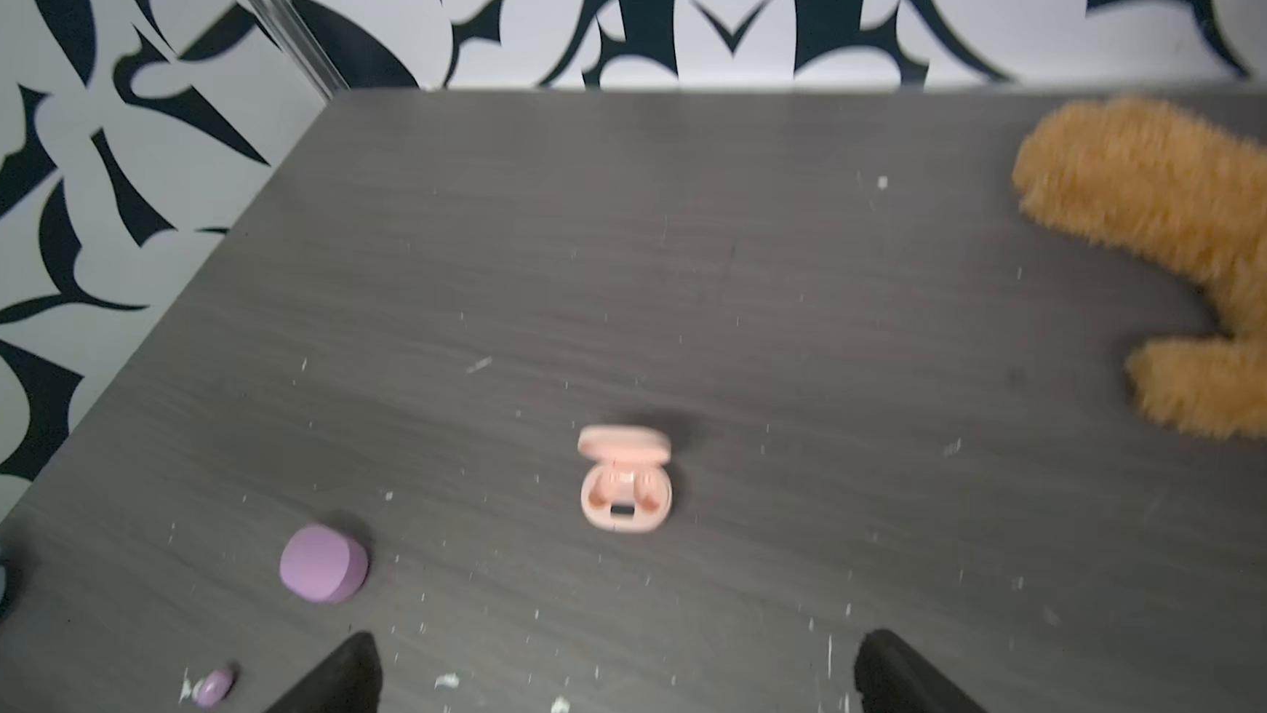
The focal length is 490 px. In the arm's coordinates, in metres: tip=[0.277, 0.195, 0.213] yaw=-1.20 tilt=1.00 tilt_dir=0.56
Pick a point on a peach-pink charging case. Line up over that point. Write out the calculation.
Peach-pink charging case: at (628, 482)
Spot straight below the gripper: (734, 660)
Error right in the picture: about -0.055 m
Error up in the picture: about 0.094 m
Picture right, in the arm's axes = (cos(yaw), sin(yaw)) = (cos(-1.20), sin(-1.20)) = (0.362, -0.932)
Picture up, in the arm's axes = (-sin(yaw), cos(yaw)) = (0.932, 0.362)
Move = error right * picture right + error up * picture up = -0.055 * (0.362, -0.932) + 0.094 * (0.932, 0.362) = (0.068, 0.085) m
New position = tip + move = (0.277, 0.195) + (0.068, 0.085) = (0.345, 0.280) m
Length of the move = sqrt(0.068^2 + 0.085^2) = 0.109 m
Lined up before the move (within 0.02 m)? 0.109 >= 0.02, so no
